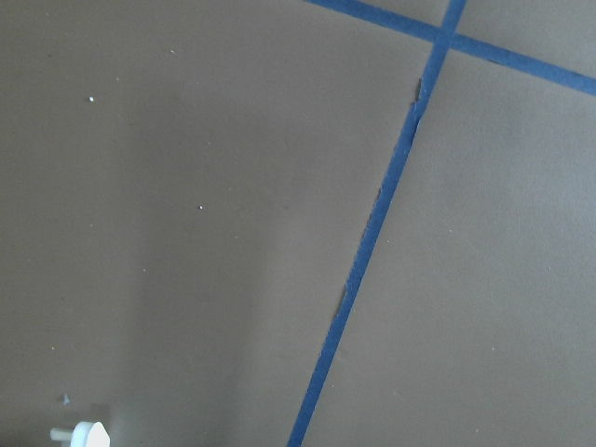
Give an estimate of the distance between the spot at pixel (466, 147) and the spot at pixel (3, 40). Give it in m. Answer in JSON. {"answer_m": 0.323}
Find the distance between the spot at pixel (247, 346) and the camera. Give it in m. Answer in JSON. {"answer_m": 0.316}
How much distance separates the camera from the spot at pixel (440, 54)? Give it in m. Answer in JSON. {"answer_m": 0.280}
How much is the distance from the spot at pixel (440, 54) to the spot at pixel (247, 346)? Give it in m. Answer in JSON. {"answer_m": 0.242}
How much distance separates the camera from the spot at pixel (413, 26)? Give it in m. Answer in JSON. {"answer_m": 0.279}
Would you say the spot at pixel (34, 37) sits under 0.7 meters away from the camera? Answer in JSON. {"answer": true}
